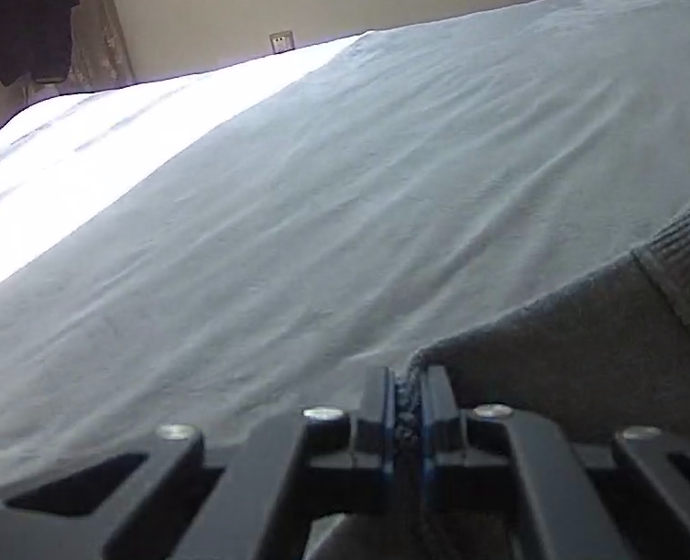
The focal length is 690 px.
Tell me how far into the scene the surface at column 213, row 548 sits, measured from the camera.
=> The estimated depth of the surface at column 213, row 548 from the camera is 68 mm.
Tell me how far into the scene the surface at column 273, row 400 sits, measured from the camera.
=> The estimated depth of the surface at column 273, row 400 from the camera is 404 mm.
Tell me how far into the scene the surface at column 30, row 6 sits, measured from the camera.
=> The estimated depth of the surface at column 30, row 6 from the camera is 1890 mm.
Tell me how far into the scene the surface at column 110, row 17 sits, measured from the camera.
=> The estimated depth of the surface at column 110, row 17 from the camera is 2268 mm.
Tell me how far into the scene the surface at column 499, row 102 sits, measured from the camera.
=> The estimated depth of the surface at column 499, row 102 from the camera is 768 mm.
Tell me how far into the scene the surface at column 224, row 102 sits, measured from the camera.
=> The estimated depth of the surface at column 224, row 102 from the camera is 1103 mm.
